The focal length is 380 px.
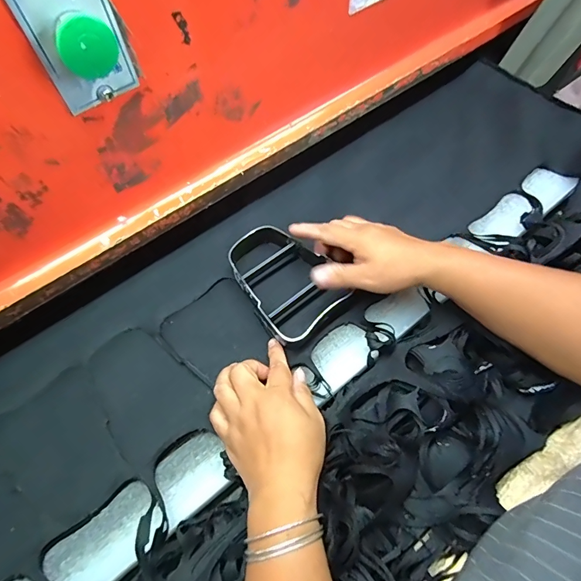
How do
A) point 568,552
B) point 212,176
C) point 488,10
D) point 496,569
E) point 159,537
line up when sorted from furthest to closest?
point 488,10, point 212,176, point 159,537, point 496,569, point 568,552

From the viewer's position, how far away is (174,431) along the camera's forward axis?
1.219 ft

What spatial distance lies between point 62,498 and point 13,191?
275mm

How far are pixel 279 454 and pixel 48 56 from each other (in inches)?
13.60

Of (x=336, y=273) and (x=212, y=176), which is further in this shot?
(x=212, y=176)

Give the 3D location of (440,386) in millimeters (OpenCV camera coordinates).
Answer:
(145, 93, 369)

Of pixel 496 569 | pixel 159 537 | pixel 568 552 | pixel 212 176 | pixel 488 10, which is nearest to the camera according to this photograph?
pixel 568 552

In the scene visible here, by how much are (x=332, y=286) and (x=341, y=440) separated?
152 mm

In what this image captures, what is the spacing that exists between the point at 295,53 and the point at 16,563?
552mm

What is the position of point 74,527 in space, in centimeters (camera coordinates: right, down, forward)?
(-19.2, 21.2, 33.9)

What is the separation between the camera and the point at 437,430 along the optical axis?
36.8 centimetres

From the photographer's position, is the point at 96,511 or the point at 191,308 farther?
the point at 191,308

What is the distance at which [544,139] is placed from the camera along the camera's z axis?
553 millimetres

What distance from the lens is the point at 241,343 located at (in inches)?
16.53

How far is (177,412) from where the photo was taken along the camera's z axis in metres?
0.383

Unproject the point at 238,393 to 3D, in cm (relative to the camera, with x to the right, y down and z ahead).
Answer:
(-4.9, 9.7, 36.0)

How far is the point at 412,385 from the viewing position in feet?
1.258

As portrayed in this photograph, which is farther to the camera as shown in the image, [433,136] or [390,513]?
[433,136]

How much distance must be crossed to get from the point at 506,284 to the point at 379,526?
0.247 metres

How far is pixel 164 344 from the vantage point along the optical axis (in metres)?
0.418

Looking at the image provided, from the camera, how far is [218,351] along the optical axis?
41.6 centimetres

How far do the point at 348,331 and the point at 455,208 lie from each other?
10.69 inches

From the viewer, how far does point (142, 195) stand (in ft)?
1.341
